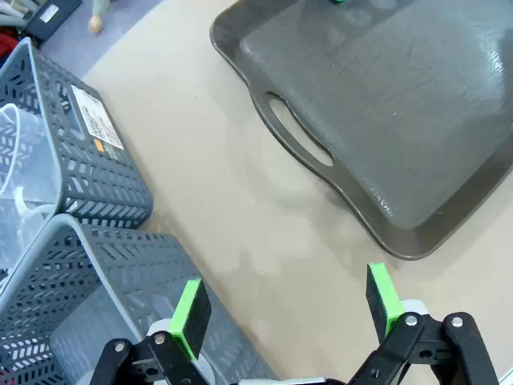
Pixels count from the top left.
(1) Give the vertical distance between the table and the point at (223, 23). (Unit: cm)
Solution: 2.7 centimetres
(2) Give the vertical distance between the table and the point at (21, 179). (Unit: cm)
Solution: 10.6 centimetres
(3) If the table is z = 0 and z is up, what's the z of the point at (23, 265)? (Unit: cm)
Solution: 13.0 centimetres
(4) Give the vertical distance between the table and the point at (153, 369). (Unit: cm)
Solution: 16.7 centimetres
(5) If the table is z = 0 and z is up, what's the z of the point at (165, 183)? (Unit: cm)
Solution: 0.0 centimetres
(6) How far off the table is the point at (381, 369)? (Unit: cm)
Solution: 17.2 centimetres
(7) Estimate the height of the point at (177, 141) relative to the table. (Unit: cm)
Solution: 0.0 centimetres
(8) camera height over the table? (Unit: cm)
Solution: 24.8 centimetres
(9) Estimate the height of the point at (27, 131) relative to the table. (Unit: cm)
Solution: 11.2 centimetres
